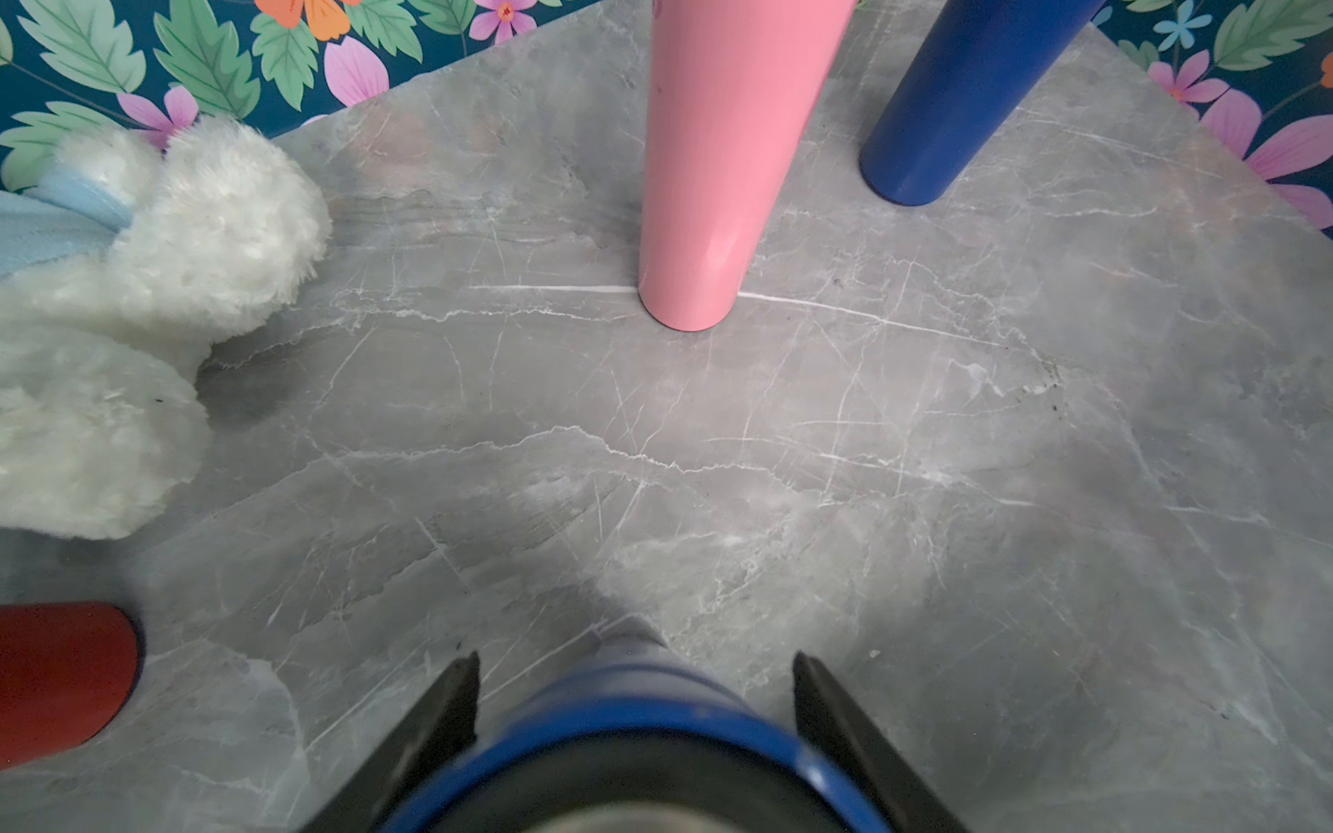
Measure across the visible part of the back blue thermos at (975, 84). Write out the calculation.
True size ≈ 6.1 cm
Opposite edges: (924, 41), (1010, 113)
Size in the image = √((1010 − 924)² + (113 − 41)²) = 112 px
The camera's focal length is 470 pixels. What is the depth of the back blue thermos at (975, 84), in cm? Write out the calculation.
Distance = focal length × true size / size in the image = 470 × 6.1 / 112 = 25.6 cm
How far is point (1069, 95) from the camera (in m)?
0.358
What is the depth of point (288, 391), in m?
0.271
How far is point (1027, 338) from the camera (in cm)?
29.8
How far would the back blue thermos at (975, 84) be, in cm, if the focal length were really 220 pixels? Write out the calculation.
Distance = focal length × true size / size in the image = 220 × 6.1 / 112 = 12.0 cm
